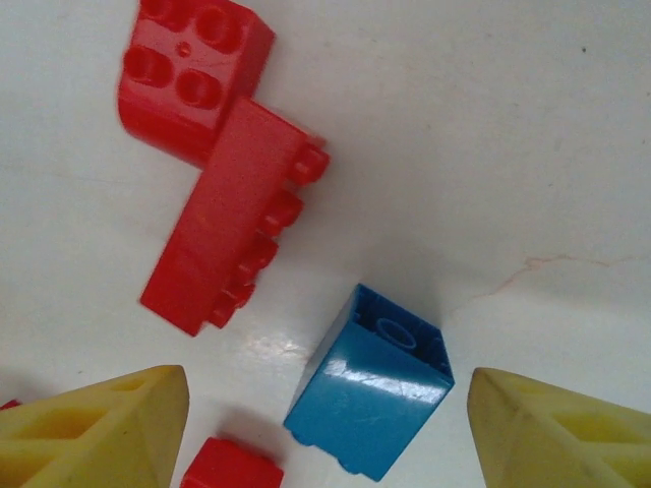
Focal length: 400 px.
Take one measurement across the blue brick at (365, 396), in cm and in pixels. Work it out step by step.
True size ≈ 4.8 cm
Endpoints: (329, 453), (417, 316)
Size in pixels = √((417 - 329)² + (453 - 316)²) = 163 px
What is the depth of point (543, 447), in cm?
6.4
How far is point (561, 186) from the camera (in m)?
0.11
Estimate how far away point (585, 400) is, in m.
0.07
